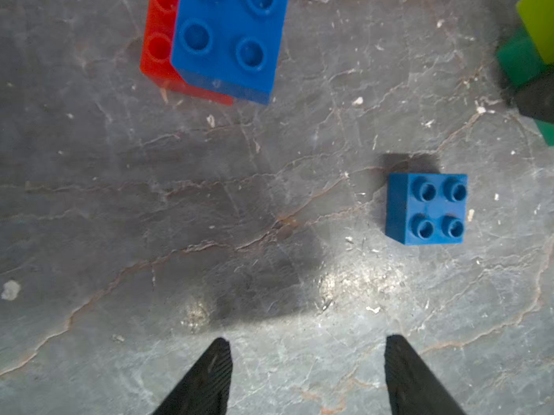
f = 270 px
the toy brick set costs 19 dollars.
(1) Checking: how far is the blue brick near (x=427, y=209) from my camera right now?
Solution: About 118 millimeters
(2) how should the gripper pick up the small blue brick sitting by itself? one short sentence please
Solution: close the fingers gently on two opposite sides and lift straight up.
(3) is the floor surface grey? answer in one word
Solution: yes
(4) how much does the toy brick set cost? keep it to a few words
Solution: 19 dollars
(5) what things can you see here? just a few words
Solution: blue, red and green toy bricks, gripper fingers
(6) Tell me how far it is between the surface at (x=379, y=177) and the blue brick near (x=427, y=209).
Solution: About 28 millimeters
